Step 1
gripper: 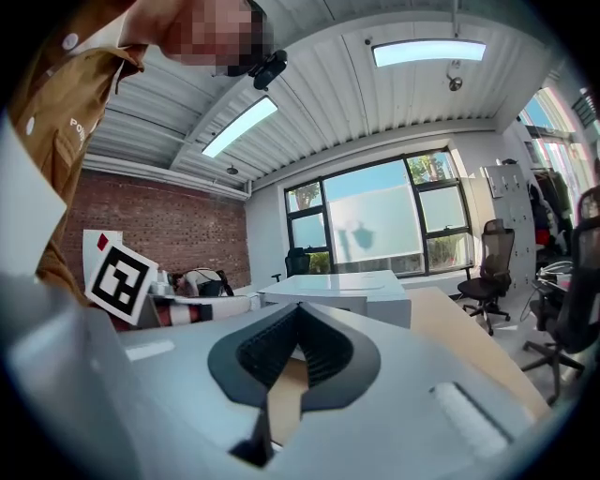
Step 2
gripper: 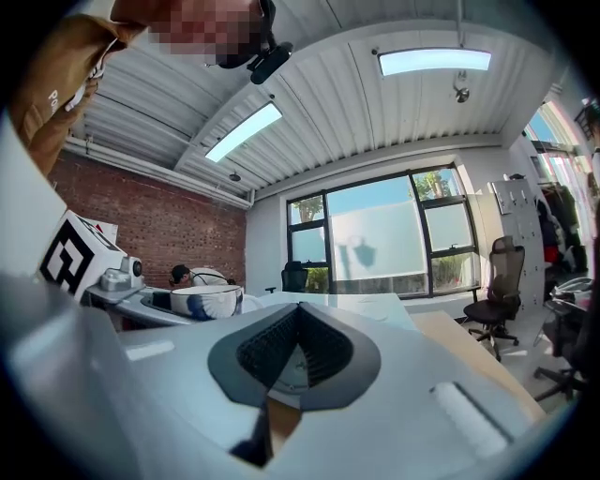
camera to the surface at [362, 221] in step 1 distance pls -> Close to 2.56 meters.
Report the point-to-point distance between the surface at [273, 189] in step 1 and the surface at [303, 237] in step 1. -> Just about 1.31 meters.
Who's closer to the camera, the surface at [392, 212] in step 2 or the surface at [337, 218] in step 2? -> It looks like the surface at [392, 212] in step 2 is nearer.
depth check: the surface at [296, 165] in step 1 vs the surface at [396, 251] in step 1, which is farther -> The more distant is the surface at [296, 165] in step 1.
